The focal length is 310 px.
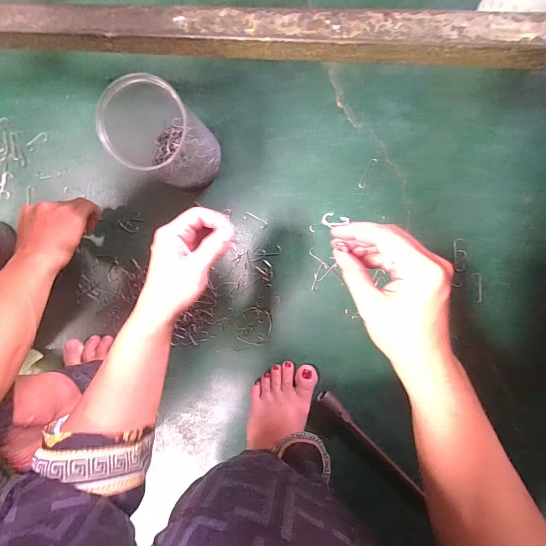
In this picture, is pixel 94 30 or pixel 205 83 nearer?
pixel 94 30

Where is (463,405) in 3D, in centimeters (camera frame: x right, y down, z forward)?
(13.8, 9.6, 22.7)

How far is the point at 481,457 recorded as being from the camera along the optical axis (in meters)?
0.220

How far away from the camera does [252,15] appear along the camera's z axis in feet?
0.945

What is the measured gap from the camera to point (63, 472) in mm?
247

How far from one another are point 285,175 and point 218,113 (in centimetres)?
13.7

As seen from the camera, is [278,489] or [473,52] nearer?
[278,489]

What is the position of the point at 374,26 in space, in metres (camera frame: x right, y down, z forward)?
(0.088, -0.214, 0.272)

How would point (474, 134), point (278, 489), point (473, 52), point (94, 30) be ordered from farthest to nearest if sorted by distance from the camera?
point (474, 134) → point (94, 30) → point (473, 52) → point (278, 489)

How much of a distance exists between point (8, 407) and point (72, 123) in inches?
16.76

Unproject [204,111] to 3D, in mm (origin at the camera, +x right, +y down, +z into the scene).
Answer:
(-102, -239, 465)

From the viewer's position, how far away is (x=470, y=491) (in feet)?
0.696

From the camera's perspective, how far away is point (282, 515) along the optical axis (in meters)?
0.170

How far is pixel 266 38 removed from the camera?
11.31 inches

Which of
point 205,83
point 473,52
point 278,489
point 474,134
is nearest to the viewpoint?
point 278,489

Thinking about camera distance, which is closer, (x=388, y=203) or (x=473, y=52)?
(x=473, y=52)

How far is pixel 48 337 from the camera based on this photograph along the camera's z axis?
0.530 meters

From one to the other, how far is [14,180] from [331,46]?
545mm

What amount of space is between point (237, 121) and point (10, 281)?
1.134 ft

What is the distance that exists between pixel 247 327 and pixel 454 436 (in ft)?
1.007

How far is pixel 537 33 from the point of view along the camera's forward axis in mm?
253

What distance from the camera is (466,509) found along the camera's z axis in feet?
0.708

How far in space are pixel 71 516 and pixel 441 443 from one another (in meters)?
0.253
